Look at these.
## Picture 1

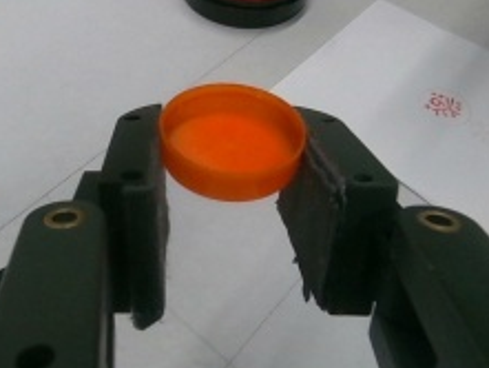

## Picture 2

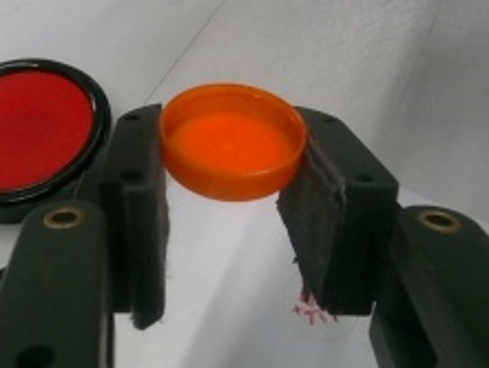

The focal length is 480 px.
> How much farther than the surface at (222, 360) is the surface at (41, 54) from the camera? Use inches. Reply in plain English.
Close to 2.5 inches.
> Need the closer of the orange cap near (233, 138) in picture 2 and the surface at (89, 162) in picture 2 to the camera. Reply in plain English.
The orange cap near (233, 138) in picture 2, by the look of it.
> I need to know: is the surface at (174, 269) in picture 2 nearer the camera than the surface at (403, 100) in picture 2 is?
yes
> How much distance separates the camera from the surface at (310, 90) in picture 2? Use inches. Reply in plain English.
I'd estimate 8.1 inches.
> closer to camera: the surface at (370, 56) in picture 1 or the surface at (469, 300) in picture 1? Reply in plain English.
That would be the surface at (469, 300) in picture 1.
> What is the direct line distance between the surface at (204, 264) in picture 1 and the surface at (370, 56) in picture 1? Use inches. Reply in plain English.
Around 5.6 inches.
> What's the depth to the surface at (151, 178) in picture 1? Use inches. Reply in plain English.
Close to 3.1 inches.
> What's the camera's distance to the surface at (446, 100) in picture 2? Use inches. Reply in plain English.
The camera is 8.1 inches from the surface at (446, 100) in picture 2.
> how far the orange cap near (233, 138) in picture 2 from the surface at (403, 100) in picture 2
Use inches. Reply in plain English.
Roughly 5.5 inches.
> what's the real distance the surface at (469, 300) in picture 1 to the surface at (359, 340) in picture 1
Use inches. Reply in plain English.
Around 4.3 inches, point to point.
